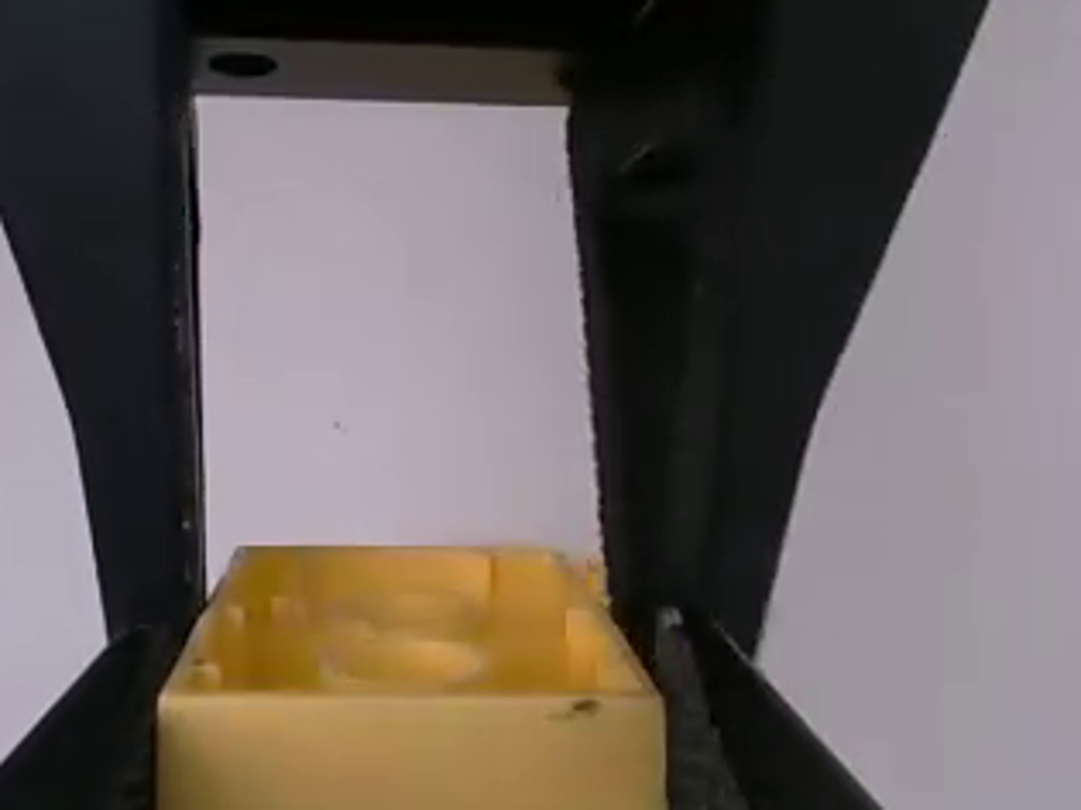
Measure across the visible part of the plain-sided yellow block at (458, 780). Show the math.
True size ~ 3.0 cm
Edges: (159, 780), (664, 780)
Size in pixels = 664 - 159 = 505 px
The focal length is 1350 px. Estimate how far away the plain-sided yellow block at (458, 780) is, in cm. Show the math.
Distance = focal length * true size / size in pixels = 1350 * 3.0 / 505 = 8.0 cm
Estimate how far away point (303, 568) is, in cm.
11.8
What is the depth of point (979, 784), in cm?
28.9
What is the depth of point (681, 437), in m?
0.112
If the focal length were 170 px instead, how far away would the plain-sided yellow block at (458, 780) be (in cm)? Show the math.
Distance = focal length * true size / size in pixels = 170 * 3.0 / 505 = 1.0 cm
